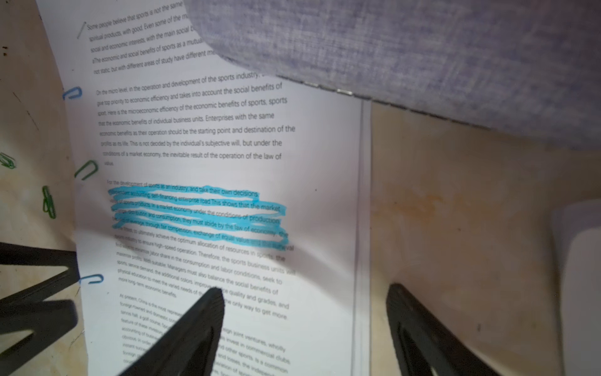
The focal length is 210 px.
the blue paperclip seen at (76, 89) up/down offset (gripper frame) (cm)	up by 8
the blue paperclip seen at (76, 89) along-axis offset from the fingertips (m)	0.10
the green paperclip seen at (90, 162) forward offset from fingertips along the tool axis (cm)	9
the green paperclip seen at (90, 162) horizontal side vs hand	left
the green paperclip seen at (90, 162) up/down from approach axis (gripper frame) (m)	up by 0.03
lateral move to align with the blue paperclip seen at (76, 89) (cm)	left by 17
